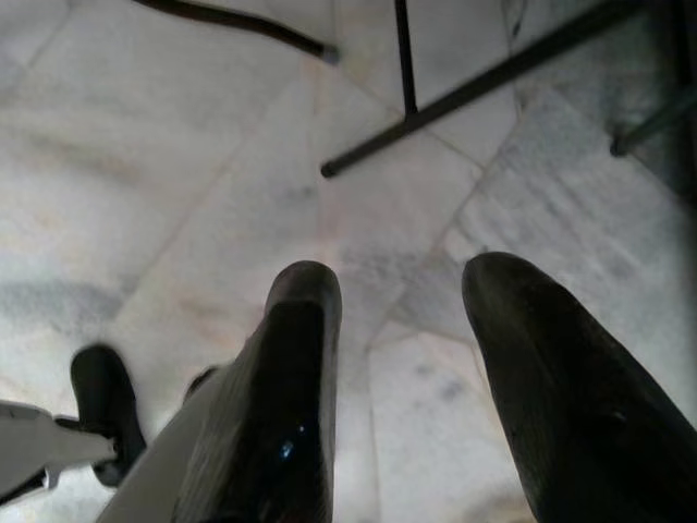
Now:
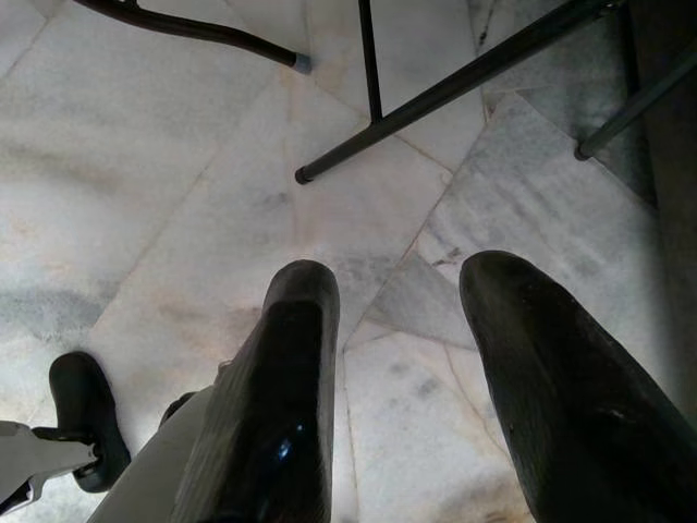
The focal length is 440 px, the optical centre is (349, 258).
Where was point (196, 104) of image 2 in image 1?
[220, 95]
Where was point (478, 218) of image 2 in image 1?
[508, 216]
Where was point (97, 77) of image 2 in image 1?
[121, 67]
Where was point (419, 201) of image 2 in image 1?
[448, 197]
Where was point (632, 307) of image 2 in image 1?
[668, 312]
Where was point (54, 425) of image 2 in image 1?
[76, 418]
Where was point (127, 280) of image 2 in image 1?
[148, 274]
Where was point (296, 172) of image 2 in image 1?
[322, 166]
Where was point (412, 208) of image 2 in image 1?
[440, 205]
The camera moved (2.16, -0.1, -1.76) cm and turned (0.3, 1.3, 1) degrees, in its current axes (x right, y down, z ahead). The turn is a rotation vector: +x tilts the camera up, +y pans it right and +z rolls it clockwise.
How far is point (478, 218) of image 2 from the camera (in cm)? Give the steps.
Match in image 1: (508, 216)
Lens distortion: small
Without the rotation = (508, 216) rotated by (-0.3, -1.3, -1) degrees = (496, 216)
Shift in x = 496 − 478 = 18 px
Pixels from centre = 496 − 349 = 147 px
Depth = (focal length × move right − pixels from centre × move ahead) ÷ shift = (440 × 2.16 − 147 × (-1.76)) ÷ 18 = (950.4 − (-258.72)) ÷ 18 = 1209.12 ÷ 18 = 67.2 cm
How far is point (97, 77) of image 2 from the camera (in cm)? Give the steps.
Match in image 1: (121, 67)
Lens distortion: small
Without the rotation = (121, 67) rotated by (-0.3, -1.3, -1) degrees = (105, 72)
Shift in x = 105 − 97 = 8 px, too small to triangulate
Depth ≈ 65.5 cm
